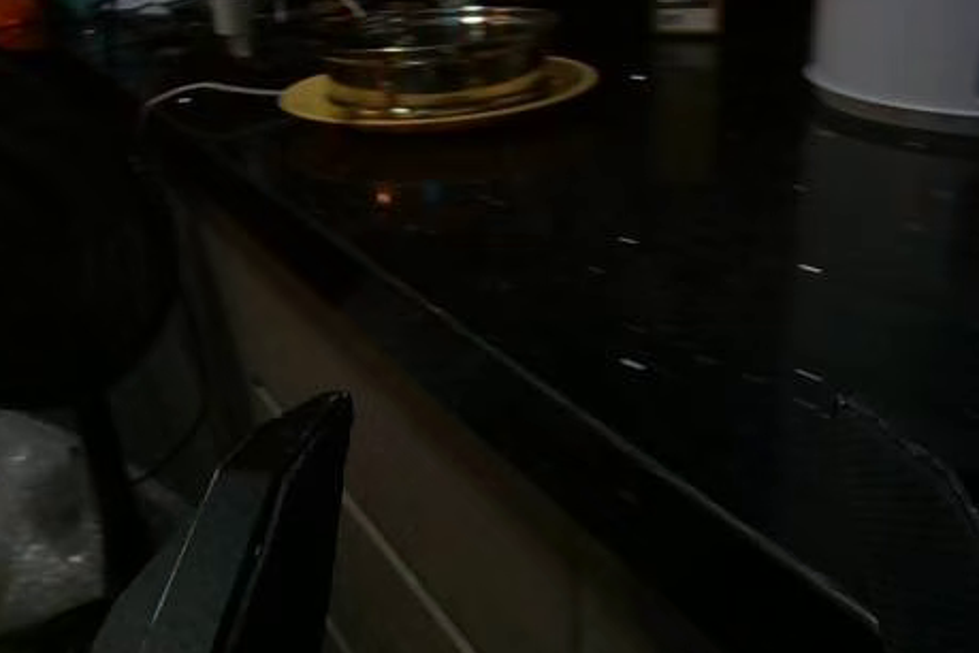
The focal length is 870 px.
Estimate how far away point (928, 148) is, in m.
0.439
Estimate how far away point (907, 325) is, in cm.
27.1
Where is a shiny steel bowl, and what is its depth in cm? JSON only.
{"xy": [470, 58], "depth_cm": 50.3}
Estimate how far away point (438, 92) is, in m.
0.503
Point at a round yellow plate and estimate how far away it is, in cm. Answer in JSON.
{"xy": [303, 101], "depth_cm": 55.3}
